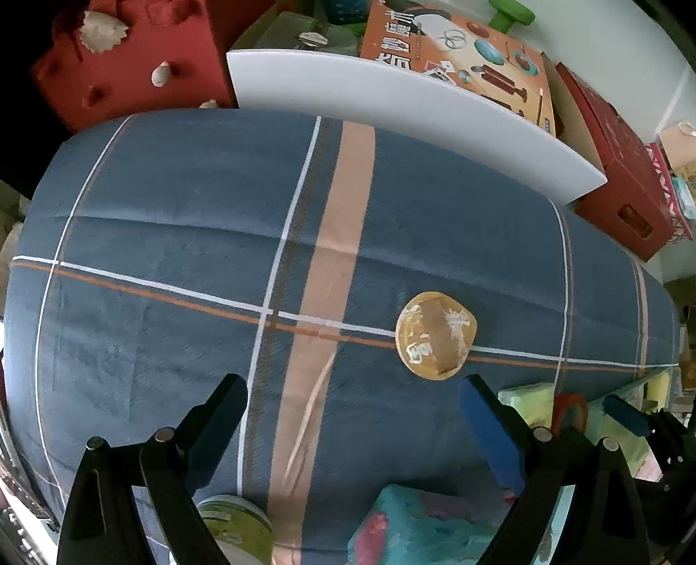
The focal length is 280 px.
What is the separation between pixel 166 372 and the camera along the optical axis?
0.14m

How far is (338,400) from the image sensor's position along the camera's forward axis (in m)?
0.15

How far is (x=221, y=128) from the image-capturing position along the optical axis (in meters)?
0.18

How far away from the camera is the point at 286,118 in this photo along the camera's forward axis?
0.19 meters

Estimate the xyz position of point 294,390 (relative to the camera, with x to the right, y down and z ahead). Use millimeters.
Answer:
(-31, 63, 150)

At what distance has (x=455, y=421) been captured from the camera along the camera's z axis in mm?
159

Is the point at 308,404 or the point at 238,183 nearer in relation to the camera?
the point at 308,404

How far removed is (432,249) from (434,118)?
0.424 feet

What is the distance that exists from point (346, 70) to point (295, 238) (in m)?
0.15

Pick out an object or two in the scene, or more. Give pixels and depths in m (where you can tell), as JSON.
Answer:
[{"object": "tan round packet", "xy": [435, 336], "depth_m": 0.151}, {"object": "teal soft pack", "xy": [420, 531], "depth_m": 0.091}, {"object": "white-capped bottle", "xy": [230, 526]}]

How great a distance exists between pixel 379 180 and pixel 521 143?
0.16 m

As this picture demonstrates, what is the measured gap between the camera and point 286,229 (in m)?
0.17

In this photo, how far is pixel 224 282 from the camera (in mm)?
156

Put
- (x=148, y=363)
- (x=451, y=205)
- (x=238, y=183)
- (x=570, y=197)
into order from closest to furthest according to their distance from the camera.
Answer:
(x=148, y=363)
(x=238, y=183)
(x=451, y=205)
(x=570, y=197)

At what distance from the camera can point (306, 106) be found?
8.50 inches

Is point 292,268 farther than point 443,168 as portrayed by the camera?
No

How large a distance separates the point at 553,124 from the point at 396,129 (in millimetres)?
202

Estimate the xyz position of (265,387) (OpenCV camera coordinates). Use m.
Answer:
(-0.048, 0.061, 0.148)
